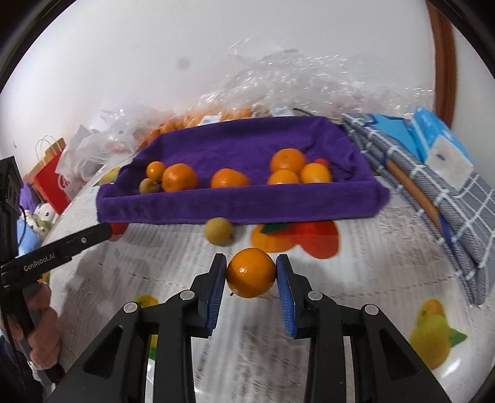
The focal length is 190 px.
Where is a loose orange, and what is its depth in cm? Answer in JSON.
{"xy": [251, 272], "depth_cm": 10.4}
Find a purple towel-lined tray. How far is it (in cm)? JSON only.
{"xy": [216, 204], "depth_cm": 17.8}
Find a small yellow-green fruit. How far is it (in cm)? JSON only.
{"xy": [148, 186], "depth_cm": 22.3}
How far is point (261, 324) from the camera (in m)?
0.118
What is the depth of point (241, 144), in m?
0.315
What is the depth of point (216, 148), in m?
0.319
